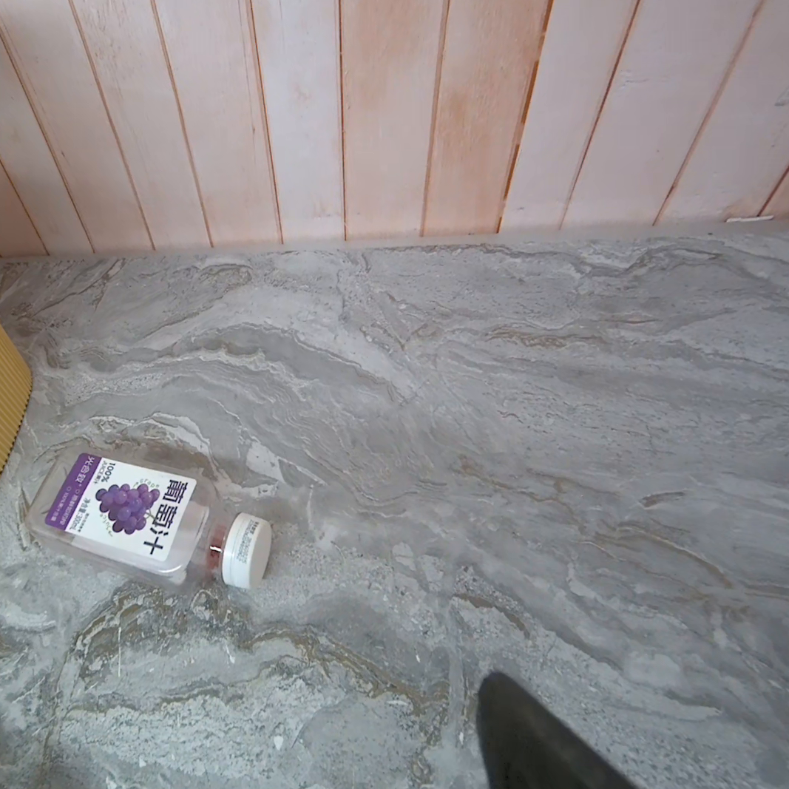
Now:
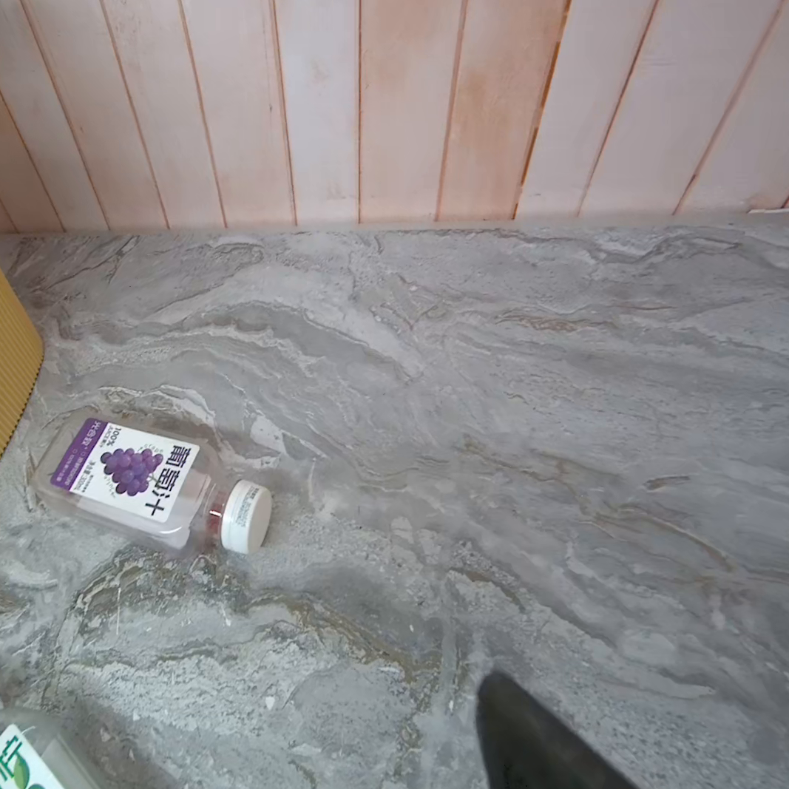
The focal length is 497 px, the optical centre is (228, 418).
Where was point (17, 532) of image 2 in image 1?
[12, 572]
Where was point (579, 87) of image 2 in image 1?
[558, 105]
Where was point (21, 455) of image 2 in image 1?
[12, 491]
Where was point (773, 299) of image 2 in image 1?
[755, 309]
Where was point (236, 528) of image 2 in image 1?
[237, 564]
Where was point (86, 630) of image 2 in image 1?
[87, 673]
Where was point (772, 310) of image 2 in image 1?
[755, 320]
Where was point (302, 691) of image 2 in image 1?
[310, 728]
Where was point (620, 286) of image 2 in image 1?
[606, 300]
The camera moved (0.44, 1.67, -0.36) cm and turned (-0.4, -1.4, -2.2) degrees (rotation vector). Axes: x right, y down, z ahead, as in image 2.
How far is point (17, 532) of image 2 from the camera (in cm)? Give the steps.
Same point in image 1: (12, 572)
Lens distortion: small, but non-square pixels can throw off triangulation
Estimated depth ≈ 36.2 cm
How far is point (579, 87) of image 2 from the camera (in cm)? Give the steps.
Same point in image 1: (558, 105)
Lens distortion: small, but non-square pixels can throw off triangulation
Estimated depth ≈ 36.7 cm
